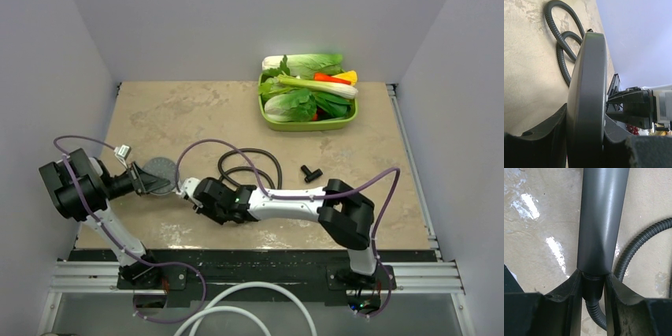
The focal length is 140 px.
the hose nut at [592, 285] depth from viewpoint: 128 mm
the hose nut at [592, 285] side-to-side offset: Left by 1 mm
